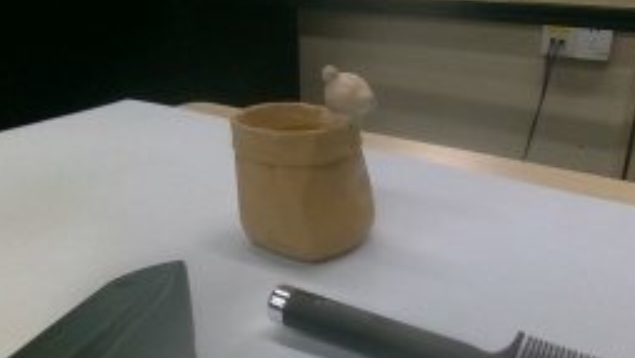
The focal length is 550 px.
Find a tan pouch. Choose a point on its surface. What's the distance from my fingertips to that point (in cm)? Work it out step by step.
Where the fingertips would meet: pixel (439, 276), depth: about 11.2 cm
Tan pouch: pixel (306, 206), depth: about 30.4 cm
Ahead = object depth - fingertip depth = 30.4 - 11.2 = 19.2 cm
Right of the fingertips: about -5.9 cm
Down from the fingertips: about -2.8 cm
Total distance = sqrt(ahead^2 + right^2 + down^2) = sqrt(19.2^2 + (-5.9)^2 + (-2.8)^2) = 20.3 cm
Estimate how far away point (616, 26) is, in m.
1.153
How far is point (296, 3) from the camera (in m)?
1.376
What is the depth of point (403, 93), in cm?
170.5
